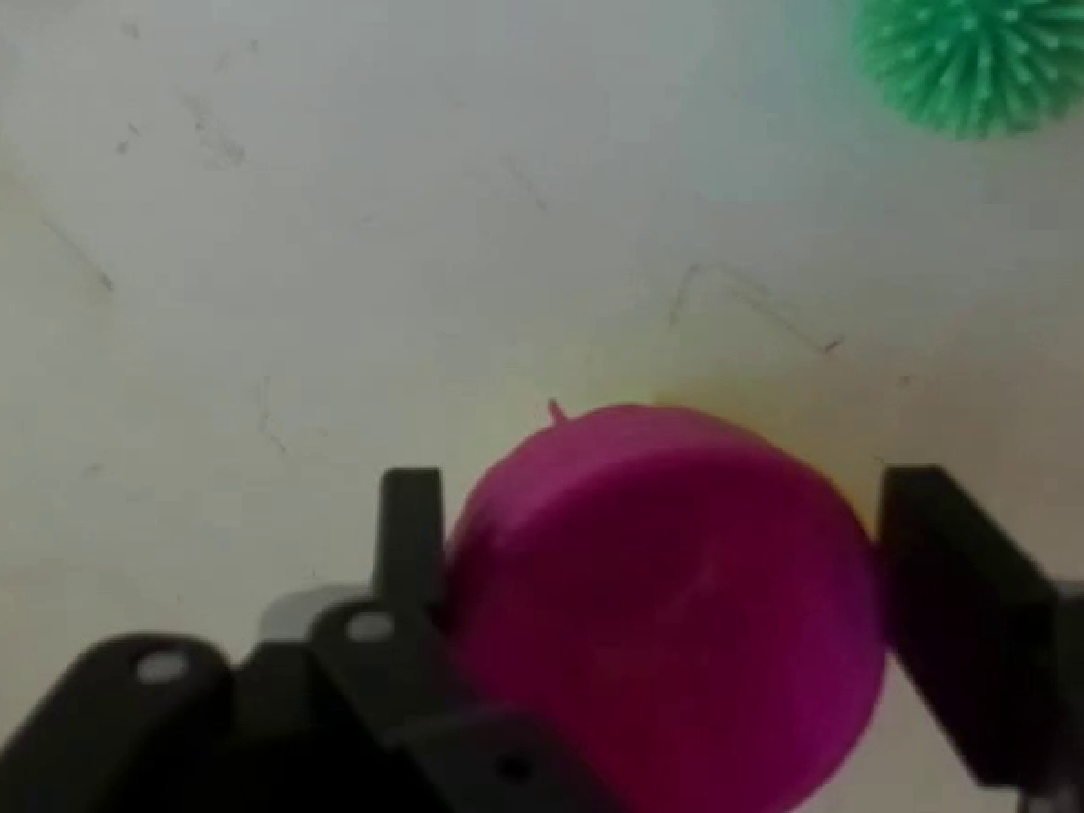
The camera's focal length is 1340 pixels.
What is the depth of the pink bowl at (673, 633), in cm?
18.6
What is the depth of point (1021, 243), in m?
0.24
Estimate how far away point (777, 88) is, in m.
0.22
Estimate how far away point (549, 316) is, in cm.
23.2
